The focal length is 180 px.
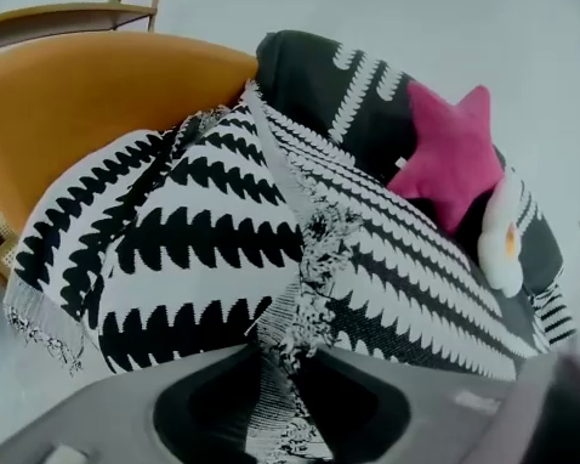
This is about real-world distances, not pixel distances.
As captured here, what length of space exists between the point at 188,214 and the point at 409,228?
0.303 metres

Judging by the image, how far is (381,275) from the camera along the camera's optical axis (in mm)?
172

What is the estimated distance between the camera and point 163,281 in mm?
97

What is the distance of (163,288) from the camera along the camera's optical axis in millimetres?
95

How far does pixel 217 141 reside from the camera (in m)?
0.191

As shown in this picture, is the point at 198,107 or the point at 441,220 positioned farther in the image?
the point at 441,220

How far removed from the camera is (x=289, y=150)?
0.331m

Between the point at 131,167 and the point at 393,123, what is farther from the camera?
the point at 393,123

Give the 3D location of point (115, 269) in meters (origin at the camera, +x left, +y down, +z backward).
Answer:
(0.113, 0.021, -0.089)

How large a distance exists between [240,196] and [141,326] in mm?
128

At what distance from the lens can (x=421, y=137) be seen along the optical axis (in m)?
0.346

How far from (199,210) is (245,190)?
0.181 feet

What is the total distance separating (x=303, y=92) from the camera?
17.11 inches

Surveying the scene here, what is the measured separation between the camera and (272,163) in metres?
0.234

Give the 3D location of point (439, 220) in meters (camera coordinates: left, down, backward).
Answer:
(-0.383, -0.039, -0.398)

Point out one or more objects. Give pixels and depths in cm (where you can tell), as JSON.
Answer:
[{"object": "blanket", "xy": [188, 249], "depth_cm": 11.2}, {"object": "sofa", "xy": [79, 105]}]

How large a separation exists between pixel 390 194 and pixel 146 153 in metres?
0.421

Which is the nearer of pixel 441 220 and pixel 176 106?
pixel 176 106
